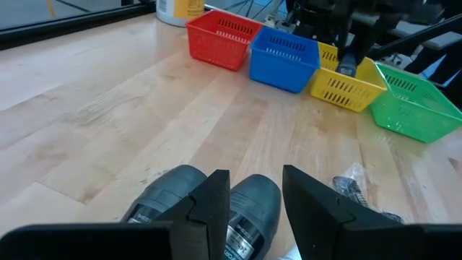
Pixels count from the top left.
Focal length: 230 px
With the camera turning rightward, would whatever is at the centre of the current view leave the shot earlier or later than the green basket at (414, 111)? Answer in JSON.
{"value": "earlier"}
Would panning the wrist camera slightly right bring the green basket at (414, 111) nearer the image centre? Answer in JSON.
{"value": "yes"}
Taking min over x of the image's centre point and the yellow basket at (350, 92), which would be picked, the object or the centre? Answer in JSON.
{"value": "the centre"}
